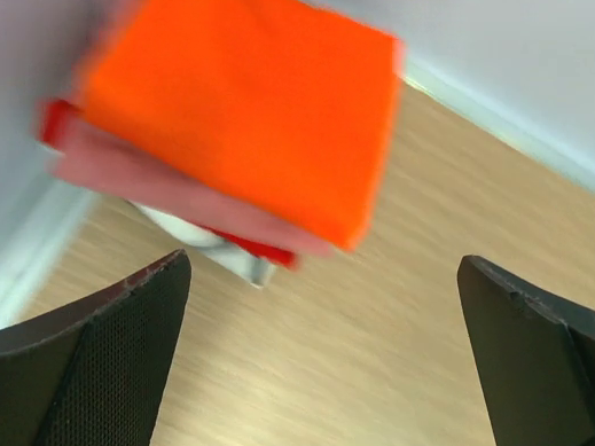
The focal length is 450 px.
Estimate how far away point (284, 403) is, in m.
0.42
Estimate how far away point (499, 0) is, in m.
0.41
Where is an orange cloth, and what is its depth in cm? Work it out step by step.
Pixel: (253, 90)
Opposite edges: (129, 18), (385, 154)
Apparent span = sqrt((385 - 129)^2 + (154 - 18)^2) = 290 px
Physical span: about 22.1 cm
Depth = focal length * physical span / apparent span = 450 * 22.1 / 290 = 34.3 cm
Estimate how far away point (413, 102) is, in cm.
52.9
